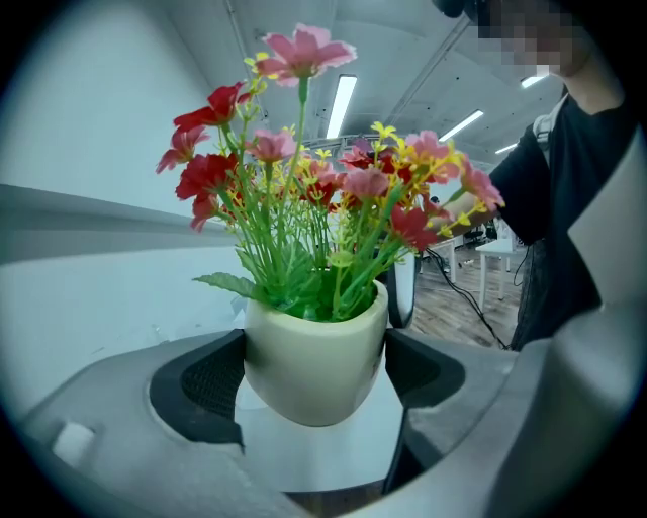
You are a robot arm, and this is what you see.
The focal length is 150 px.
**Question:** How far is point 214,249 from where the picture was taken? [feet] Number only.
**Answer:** 4.0

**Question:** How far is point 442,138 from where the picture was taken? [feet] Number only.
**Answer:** 7.6

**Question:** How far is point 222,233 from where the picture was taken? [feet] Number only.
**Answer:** 4.7

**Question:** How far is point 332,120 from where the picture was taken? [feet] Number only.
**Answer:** 5.9

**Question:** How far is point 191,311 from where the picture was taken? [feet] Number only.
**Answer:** 2.5

